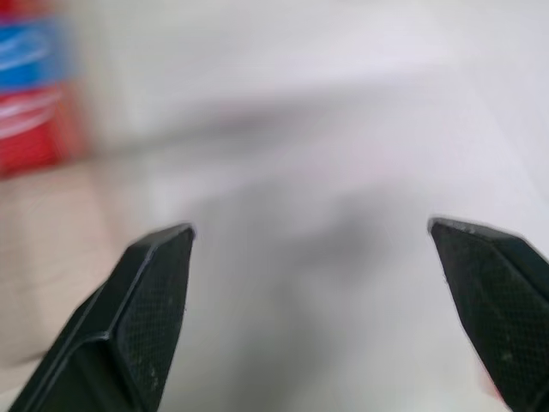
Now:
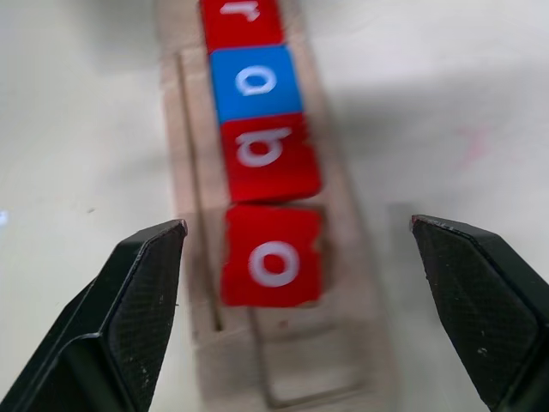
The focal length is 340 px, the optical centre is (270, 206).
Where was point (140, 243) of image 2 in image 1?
on the gripper
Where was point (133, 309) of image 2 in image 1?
on the gripper
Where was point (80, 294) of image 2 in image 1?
on the gripper
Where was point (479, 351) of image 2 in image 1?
on the gripper
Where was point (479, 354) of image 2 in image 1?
on the gripper
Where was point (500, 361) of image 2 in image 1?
on the gripper
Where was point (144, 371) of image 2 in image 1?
on the gripper
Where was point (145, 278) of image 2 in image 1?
on the gripper
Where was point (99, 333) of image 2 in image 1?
on the gripper
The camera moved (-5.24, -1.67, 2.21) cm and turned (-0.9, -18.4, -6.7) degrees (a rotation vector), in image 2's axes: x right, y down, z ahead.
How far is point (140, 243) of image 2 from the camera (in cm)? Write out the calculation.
In image 1: it moves with the camera, so can't triangulate
Depth ≈ 7.4 cm
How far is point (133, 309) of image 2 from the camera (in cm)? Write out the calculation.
In image 1: it moves with the camera, so can't triangulate
Depth ≈ 6.4 cm
